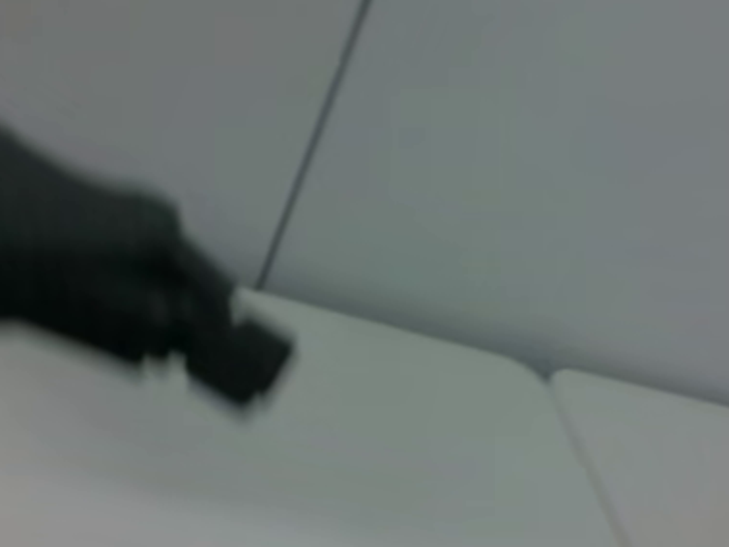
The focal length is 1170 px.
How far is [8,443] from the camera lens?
50.7 cm

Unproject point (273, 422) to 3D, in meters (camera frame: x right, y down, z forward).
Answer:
(-0.046, 0.075, 0.589)

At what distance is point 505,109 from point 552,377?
0.578 ft

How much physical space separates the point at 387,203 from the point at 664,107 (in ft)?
0.55

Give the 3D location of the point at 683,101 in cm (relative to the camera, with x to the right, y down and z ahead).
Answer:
(18.2, -9.8, 67.3)

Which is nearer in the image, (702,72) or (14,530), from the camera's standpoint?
(14,530)

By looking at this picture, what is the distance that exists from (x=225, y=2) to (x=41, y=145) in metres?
0.13

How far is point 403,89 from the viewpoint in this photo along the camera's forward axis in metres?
0.65

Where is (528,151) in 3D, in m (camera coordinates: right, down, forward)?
(0.095, -0.071, 0.681)

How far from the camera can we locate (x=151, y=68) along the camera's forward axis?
633mm

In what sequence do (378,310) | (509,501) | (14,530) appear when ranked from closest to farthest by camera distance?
(14,530)
(509,501)
(378,310)

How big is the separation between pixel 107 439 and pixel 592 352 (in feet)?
1.16

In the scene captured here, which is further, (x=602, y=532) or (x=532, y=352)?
(x=532, y=352)

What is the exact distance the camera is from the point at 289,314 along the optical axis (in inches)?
26.97

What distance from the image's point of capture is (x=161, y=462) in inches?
20.93

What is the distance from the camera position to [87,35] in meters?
0.62

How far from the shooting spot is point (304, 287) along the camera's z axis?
0.72m

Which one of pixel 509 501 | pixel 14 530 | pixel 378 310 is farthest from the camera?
pixel 378 310

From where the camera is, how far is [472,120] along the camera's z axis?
668 mm

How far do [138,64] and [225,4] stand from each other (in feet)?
0.19

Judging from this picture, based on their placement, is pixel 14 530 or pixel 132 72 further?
pixel 132 72

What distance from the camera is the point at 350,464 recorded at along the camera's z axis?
581 millimetres

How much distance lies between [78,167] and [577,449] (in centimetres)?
32.6
